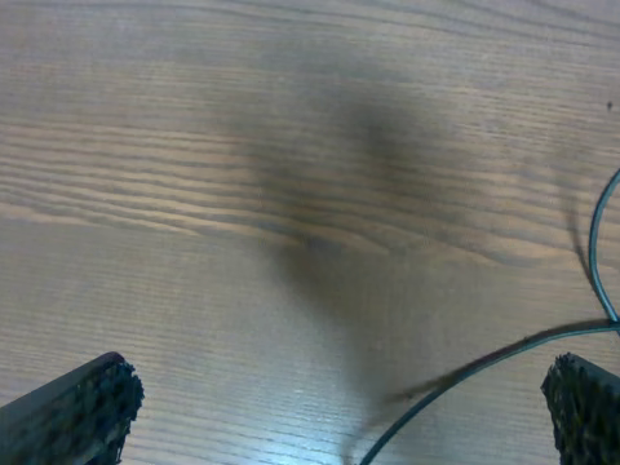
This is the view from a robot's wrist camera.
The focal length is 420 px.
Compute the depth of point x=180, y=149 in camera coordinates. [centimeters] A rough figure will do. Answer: Its depth is about 33 centimeters.
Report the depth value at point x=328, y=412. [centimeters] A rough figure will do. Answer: Maybe 27 centimeters.
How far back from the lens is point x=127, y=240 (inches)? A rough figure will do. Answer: That's 12 inches.
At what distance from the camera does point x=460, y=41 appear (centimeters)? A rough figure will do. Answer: Point x=460, y=41 sits about 33 centimeters away.
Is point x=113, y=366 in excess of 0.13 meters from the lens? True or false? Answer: False
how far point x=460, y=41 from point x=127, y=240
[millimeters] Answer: About 302 millimeters.
